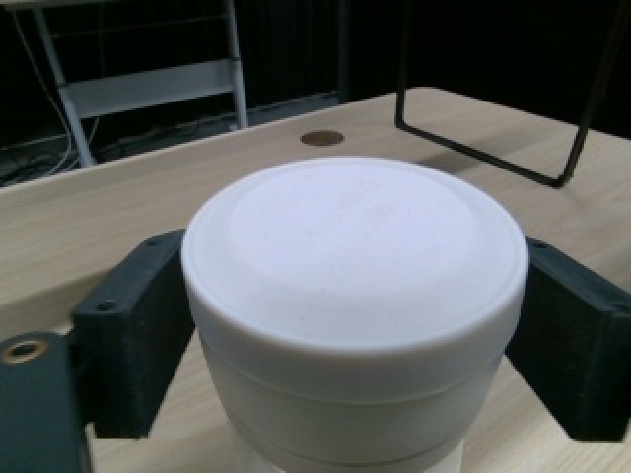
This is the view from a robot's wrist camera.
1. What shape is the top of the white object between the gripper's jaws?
Round
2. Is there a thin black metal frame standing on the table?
Yes, there is.
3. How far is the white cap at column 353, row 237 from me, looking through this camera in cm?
8 centimetres.
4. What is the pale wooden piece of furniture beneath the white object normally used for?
It is a table, normally used for placing things on or working at.
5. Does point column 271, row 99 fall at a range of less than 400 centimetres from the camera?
Yes.
